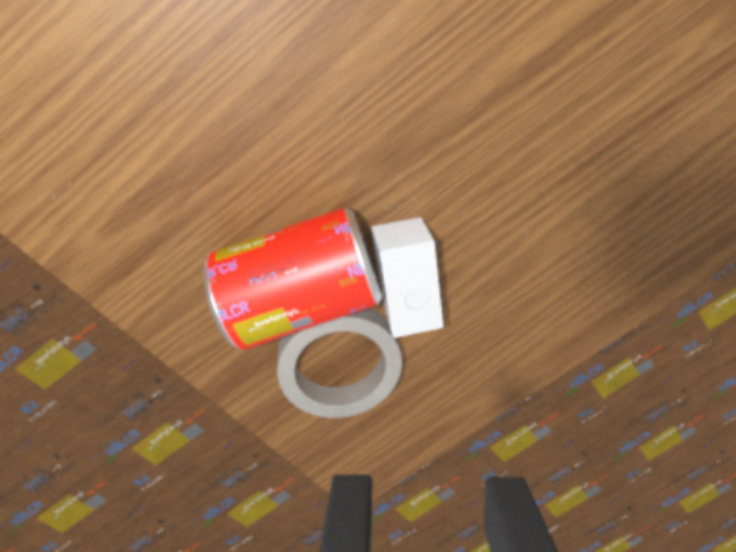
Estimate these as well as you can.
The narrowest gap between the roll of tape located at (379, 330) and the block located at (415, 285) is 0.007m.
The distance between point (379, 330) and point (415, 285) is 0.060m.
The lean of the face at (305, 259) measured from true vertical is 47°.
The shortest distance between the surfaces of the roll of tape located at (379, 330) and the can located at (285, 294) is 0.014m.
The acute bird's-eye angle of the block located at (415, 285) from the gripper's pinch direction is 82°.
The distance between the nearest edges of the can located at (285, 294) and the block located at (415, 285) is 0.004m.
